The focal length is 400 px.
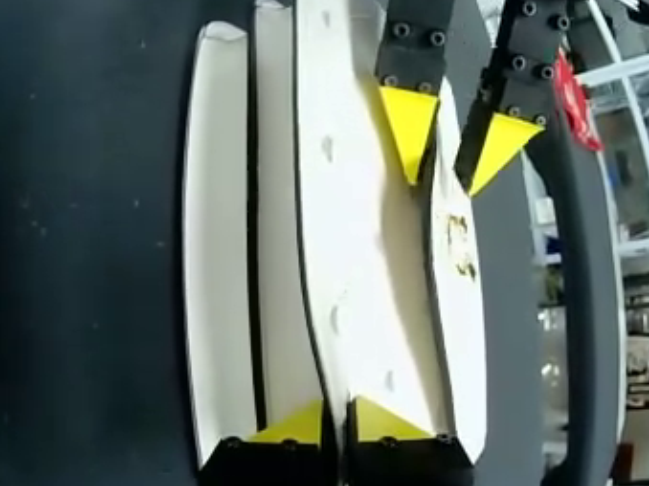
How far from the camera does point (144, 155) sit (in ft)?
0.438

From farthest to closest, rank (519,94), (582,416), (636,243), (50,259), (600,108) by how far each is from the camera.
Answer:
(600,108) > (636,243) > (582,416) > (519,94) > (50,259)

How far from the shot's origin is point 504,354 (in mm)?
328

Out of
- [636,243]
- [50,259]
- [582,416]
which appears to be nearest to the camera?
[50,259]

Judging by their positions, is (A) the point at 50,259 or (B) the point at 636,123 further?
(B) the point at 636,123

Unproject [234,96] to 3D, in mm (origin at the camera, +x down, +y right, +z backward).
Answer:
(-61, -37, -158)

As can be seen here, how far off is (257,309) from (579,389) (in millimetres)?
948

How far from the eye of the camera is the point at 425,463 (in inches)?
2.94

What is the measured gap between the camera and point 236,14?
173 millimetres

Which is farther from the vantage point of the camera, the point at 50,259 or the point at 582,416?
the point at 582,416

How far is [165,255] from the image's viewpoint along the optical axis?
13.4cm

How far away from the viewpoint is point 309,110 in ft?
0.372

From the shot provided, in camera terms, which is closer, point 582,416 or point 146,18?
point 146,18

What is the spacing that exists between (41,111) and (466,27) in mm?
467

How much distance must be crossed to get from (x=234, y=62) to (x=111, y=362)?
0.425ft

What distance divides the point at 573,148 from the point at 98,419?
108.7 centimetres

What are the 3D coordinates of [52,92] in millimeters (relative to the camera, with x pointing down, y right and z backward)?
(-51, -93, -109)

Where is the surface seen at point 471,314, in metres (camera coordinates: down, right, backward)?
(0.030, 0.062, -0.162)

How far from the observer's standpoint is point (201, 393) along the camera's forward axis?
0.430 ft

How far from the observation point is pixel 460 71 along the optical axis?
36.7 cm

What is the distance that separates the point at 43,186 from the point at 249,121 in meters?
0.085

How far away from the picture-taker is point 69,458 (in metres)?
0.095

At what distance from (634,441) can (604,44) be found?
13.181ft
